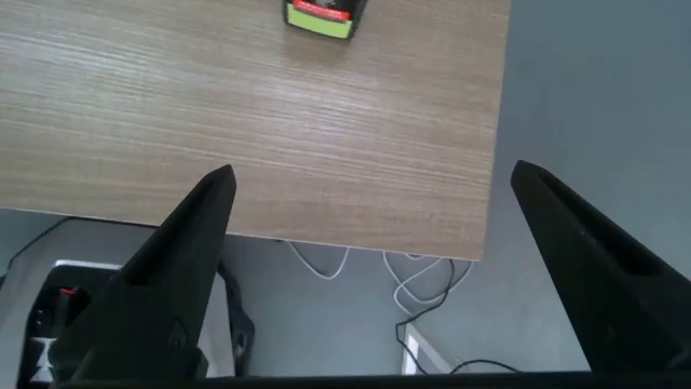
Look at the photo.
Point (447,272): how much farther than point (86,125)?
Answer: 0.808 m
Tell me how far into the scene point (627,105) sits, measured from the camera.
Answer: 1.229 m
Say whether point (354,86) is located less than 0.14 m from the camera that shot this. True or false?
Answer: False
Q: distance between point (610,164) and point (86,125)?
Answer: 1.453 m
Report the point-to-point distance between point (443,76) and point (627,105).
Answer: 1.282 m
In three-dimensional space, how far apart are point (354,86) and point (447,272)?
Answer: 0.897 m
